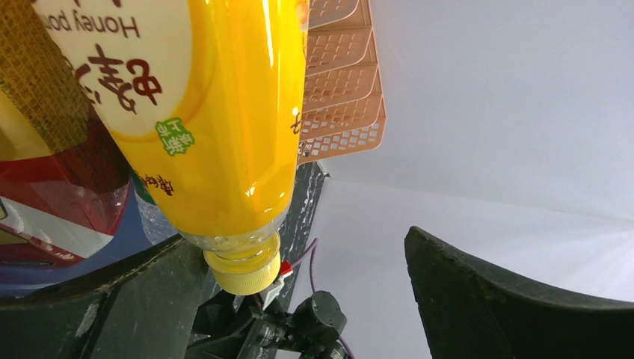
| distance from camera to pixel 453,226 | 102 centimeters |
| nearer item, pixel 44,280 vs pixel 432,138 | pixel 44,280 |
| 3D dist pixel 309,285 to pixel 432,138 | 61 centimeters |
